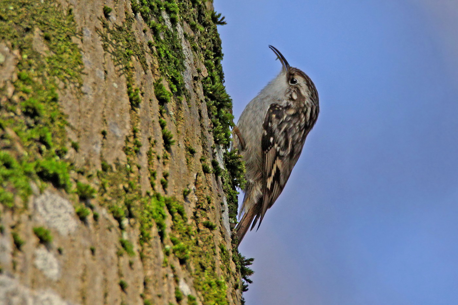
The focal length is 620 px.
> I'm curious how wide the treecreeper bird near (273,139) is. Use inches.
Around 1.7 inches across.
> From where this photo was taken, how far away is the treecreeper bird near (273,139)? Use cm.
The depth is 36.9 centimeters.
